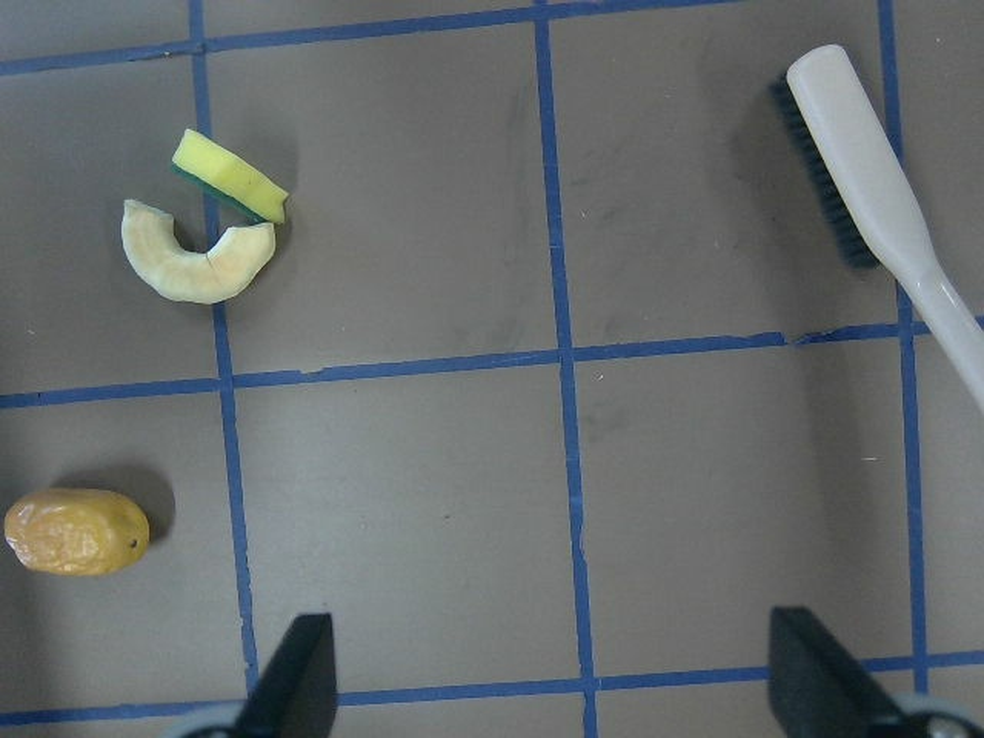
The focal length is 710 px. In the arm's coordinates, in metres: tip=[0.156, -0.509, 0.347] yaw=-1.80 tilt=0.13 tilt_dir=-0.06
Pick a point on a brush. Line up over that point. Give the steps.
Brush: pixel (869, 203)
Where the gripper would land: (528, 461)
Error right in the image: about 0.213 m
Error up in the image: about 0.163 m
Image right, in the arm's axes = (cos(yaw), sin(yaw)) = (cos(-1.80), sin(-1.80)) = (-0.227, -0.974)
Image up, in the arm's axes = (-sin(yaw), cos(yaw)) = (0.974, -0.227)
Move = error right * image right + error up * image up = 0.213 * (-0.227, -0.974) + 0.163 * (0.974, -0.227) = (0.110, -0.244) m
Goal = tip + move = (0.156, -0.509) + (0.110, -0.244) = (0.266, -0.753) m
Distance to move = sqrt(0.110^2 + (-0.244)^2) = 0.268 m
Already lined up (within 0.02 m)? 0.268 >= 0.02, so no
